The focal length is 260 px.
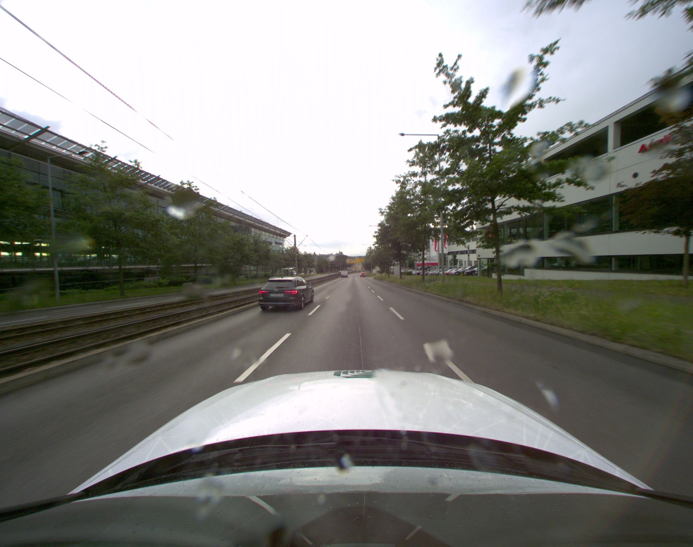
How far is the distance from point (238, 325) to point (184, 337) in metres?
1.56

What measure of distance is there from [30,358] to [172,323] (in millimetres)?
3166

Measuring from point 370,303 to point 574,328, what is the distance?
8.15 m

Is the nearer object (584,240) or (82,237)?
(584,240)

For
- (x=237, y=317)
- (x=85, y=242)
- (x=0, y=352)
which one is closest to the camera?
(x=0, y=352)

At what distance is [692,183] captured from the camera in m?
9.63

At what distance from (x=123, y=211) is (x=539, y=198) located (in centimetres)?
3125

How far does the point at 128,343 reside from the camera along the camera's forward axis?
210 inches

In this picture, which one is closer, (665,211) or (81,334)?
(81,334)

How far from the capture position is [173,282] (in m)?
41.8

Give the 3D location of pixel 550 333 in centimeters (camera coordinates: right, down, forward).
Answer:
(468, 144, 611)

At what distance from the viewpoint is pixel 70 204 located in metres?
22.1

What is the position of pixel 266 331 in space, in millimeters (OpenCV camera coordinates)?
(-2264, 1559, 6912)

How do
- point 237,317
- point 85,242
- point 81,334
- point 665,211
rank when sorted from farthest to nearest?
1. point 85,242
2. point 665,211
3. point 237,317
4. point 81,334

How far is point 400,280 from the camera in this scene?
107ft

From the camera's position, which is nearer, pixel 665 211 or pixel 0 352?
pixel 0 352

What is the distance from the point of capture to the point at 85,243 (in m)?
21.2

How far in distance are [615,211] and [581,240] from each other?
28.7 ft

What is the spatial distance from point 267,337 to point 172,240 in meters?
27.1

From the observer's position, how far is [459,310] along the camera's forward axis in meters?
9.98

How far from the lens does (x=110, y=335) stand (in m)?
7.31

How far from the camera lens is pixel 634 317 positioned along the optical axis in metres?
5.70

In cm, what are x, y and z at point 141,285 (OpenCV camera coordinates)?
(-2930, 189, 3624)
